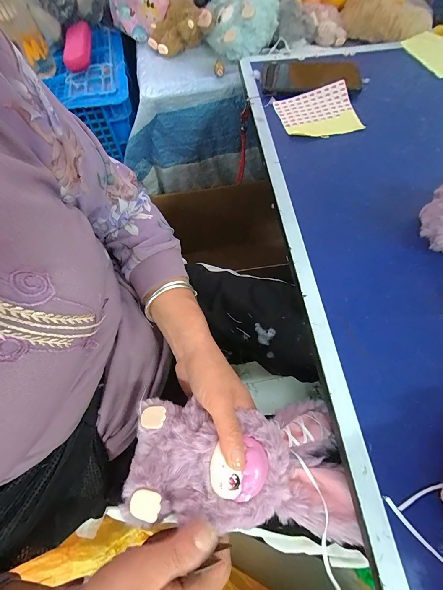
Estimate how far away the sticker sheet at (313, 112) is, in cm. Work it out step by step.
Opposite edges: (283, 126), (352, 105)
Actual size ~ 11.7 cm
Size in pixels = sqrt((352 - 283)**2 + (126 - 105)**2) = 72 px
Focal length ~ 260 px
Depth = focal length * actual size / size in pixels = 260 * 11.7 / 72 = 42.2 cm
